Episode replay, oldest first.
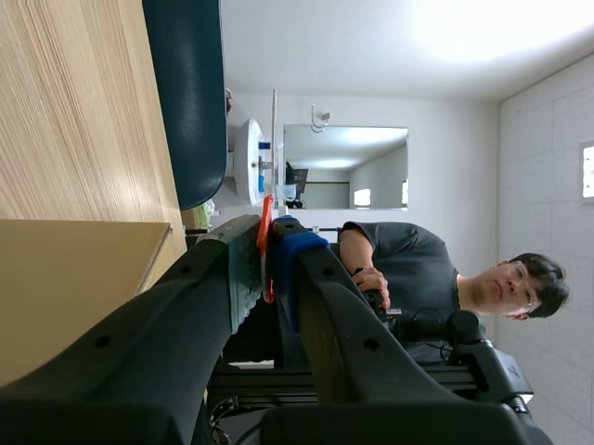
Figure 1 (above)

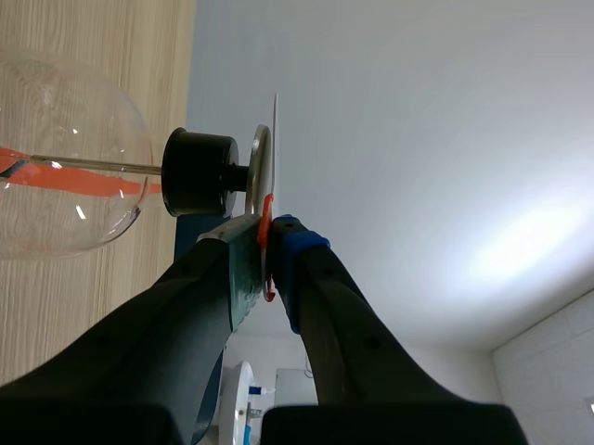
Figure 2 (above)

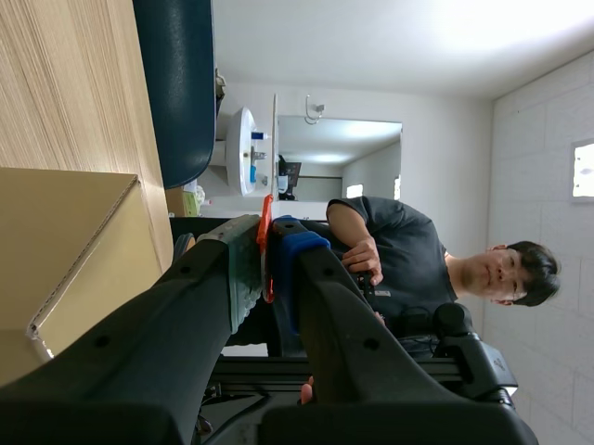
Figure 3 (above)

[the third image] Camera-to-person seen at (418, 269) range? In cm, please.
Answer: Estimated at 110 centimetres.
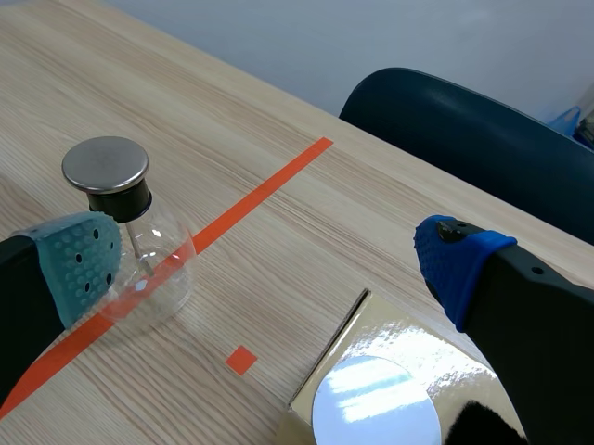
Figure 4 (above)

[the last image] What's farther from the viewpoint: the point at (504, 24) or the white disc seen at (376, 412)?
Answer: Probably the point at (504, 24).
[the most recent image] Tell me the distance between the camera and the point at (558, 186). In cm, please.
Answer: 49 centimetres.
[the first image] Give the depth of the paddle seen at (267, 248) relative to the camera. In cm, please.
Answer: 12 centimetres from the camera.
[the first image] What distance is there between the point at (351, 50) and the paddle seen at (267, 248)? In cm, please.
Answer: About 220 centimetres, straight-line.
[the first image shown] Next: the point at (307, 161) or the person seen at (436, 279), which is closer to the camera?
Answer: the person seen at (436, 279)
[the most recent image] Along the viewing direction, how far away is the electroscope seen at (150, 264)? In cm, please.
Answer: Maybe 27 centimetres.
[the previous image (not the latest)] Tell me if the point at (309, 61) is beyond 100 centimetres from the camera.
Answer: Yes.
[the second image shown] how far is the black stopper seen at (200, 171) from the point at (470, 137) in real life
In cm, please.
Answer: Estimated: 127 centimetres.
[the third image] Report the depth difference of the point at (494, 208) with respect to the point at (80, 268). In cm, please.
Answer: My estimate is 258 centimetres.
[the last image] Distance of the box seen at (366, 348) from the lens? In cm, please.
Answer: Maybe 23 centimetres.
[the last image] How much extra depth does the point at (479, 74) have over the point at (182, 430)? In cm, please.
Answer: 107 centimetres.
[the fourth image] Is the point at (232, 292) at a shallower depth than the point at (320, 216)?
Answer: Yes.
